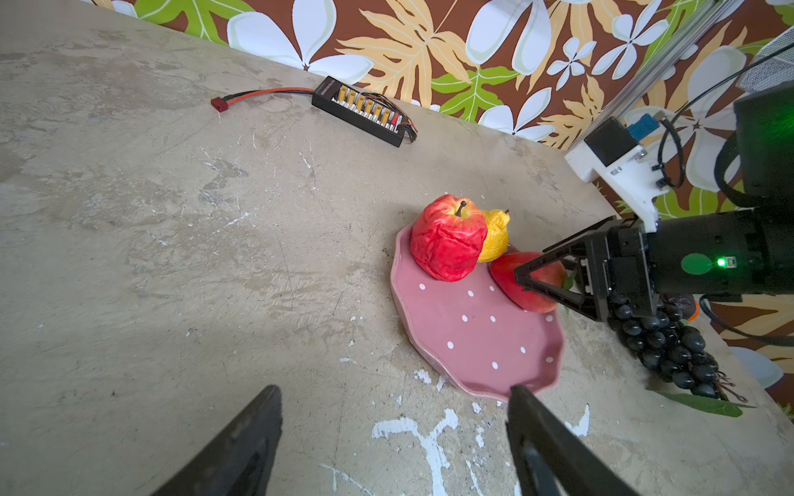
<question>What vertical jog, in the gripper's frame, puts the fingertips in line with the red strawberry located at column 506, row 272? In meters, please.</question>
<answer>0.071 meters down</answer>
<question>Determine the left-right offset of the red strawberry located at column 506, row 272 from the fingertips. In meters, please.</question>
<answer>0.119 meters right</answer>
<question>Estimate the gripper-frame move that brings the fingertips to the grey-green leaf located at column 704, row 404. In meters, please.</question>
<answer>0.335 meters right, 0.192 meters down, 0.133 meters forward</answer>
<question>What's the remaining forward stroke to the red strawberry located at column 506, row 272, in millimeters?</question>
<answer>roughly 191 millimeters</answer>
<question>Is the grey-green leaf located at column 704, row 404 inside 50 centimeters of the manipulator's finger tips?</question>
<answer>yep</answer>
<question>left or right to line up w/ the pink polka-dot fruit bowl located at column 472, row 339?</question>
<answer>right</answer>
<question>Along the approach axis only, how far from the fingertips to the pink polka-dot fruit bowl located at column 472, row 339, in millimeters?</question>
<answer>roughly 132 millimeters</answer>
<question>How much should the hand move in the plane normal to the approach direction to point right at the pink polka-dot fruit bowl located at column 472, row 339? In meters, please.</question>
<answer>0.072 meters right, 0.103 meters down</answer>
